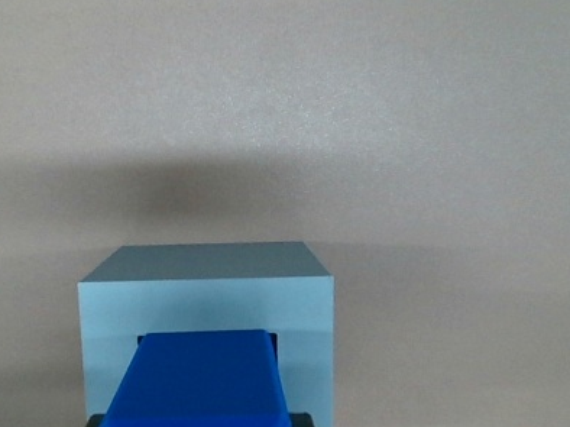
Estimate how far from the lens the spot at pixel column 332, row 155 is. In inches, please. 10.9in.
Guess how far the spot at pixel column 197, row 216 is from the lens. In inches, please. 10.7in.
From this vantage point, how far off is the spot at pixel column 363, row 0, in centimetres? 27.1cm.
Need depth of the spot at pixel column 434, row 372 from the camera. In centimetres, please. 29.2cm.
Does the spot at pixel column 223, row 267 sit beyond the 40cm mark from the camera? No.
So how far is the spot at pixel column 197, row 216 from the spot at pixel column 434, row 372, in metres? 0.147m.
